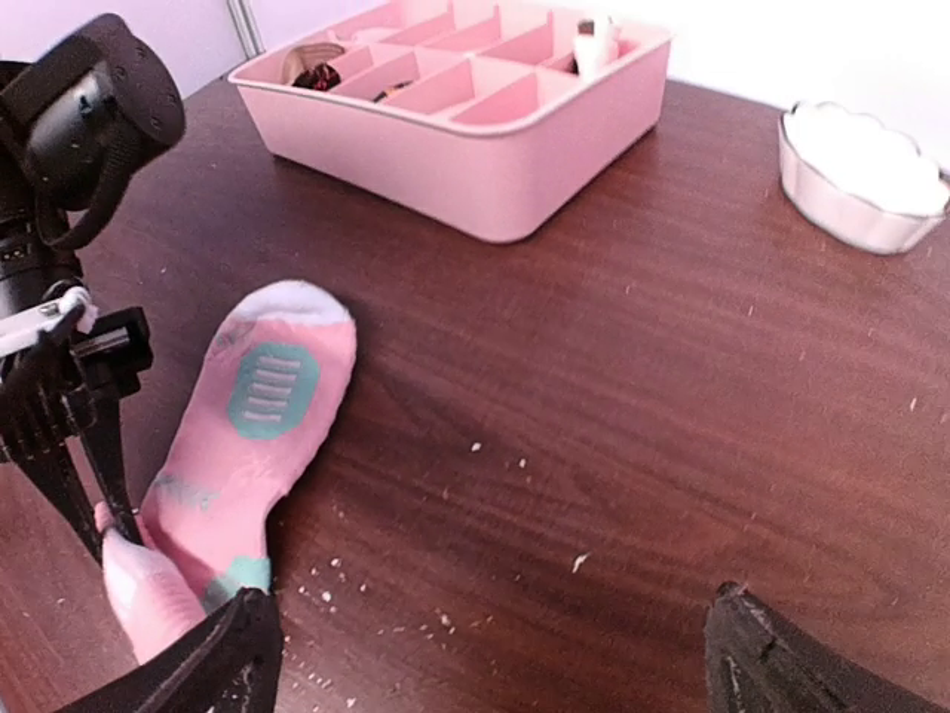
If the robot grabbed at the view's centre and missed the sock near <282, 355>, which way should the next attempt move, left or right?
left
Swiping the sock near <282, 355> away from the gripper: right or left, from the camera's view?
left
